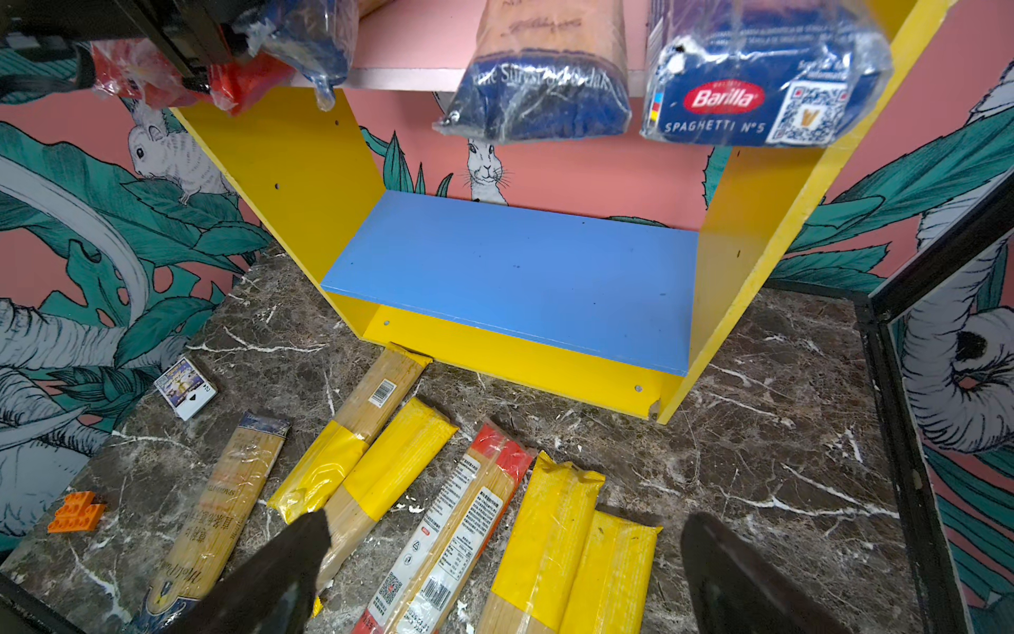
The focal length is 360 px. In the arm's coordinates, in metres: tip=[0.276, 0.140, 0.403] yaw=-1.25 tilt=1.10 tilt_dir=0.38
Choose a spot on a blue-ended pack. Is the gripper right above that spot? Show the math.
Blue-ended pack: pixel (769, 73)
Going straight down, the gripper lands at: (543, 589)
Gap right in the image ≈ 0.096 m
Gap up in the image ≈ 0.121 m
Image right, in the arm's axes = (cos(yaw), sin(yaw)) = (cos(-1.25), sin(-1.25)) = (0.315, -0.949)
Image up, in the arm's axes = (-sin(yaw), cos(yaw)) = (0.949, 0.315)
Move = gap right · image right + gap up · image up = 0.096 · (0.315, -0.949) + 0.121 · (0.949, 0.315) = (0.145, -0.053) m
Target = tip + move = (0.276, 0.140) + (0.145, -0.053) = (0.421, 0.087) m
Length of the move = √(0.145² + (-0.053)²) = 0.154 m
Lined up (within 0.02 m)? 0.154 ≥ 0.02, so no
